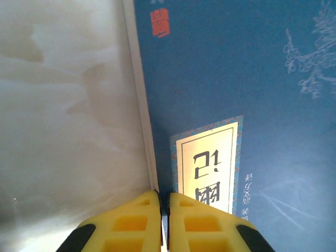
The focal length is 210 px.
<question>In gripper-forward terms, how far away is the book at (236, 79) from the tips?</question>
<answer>1.6 cm</answer>
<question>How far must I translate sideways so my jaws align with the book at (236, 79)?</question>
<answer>2.9 cm right</answer>
